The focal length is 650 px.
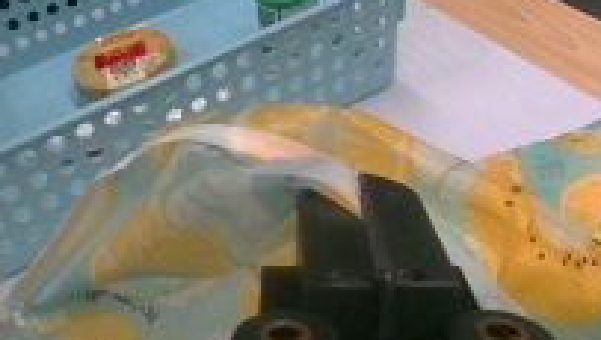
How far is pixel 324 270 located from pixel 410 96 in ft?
1.109

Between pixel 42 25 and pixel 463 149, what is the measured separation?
315mm

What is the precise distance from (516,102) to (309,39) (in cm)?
13.8

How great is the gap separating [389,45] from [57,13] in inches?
9.86

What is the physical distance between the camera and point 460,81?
0.417 metres

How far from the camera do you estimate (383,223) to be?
9.7 cm

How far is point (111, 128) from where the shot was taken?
31.6 cm

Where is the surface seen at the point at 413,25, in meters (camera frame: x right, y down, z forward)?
(0.081, -0.104, 0.468)

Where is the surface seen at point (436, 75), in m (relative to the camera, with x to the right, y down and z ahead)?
(0.089, -0.062, 0.423)

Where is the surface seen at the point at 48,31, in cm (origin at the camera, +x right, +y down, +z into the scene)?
(-18.7, -10.3, 47.8)

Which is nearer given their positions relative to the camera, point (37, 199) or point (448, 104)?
point (37, 199)

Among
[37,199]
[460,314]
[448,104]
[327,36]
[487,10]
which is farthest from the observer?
[487,10]

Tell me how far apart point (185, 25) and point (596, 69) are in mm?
301

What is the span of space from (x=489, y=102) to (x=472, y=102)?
0.035 ft

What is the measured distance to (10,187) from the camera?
307 millimetres

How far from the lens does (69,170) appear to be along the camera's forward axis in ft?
1.044

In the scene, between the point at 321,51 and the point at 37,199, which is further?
the point at 321,51

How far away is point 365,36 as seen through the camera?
378 millimetres

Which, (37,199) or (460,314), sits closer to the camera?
(460,314)

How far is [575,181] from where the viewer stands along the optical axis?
0.334 meters

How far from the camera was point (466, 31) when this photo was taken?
17.95 inches

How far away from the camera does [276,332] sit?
2.88 inches

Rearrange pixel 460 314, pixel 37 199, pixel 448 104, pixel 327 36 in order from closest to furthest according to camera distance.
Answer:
pixel 460 314 < pixel 37 199 < pixel 327 36 < pixel 448 104
